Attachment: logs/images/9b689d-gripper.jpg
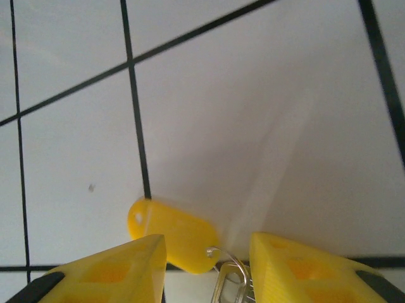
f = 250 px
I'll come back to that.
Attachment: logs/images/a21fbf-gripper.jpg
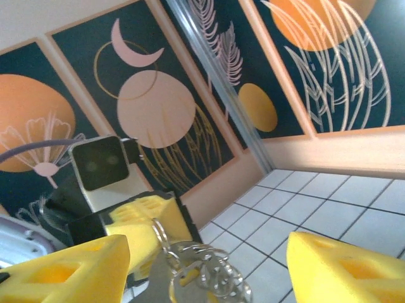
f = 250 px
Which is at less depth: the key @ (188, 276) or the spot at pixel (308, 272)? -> the spot at pixel (308, 272)
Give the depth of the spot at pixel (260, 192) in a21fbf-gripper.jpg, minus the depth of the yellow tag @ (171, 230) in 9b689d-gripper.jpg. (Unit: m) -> 0.692 m
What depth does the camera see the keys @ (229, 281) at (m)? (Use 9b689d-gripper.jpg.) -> 0.098 m
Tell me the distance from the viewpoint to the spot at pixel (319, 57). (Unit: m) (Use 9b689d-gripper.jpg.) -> 0.088 m
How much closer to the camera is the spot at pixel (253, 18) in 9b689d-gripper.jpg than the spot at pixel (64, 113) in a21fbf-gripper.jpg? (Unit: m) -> 0.612 m
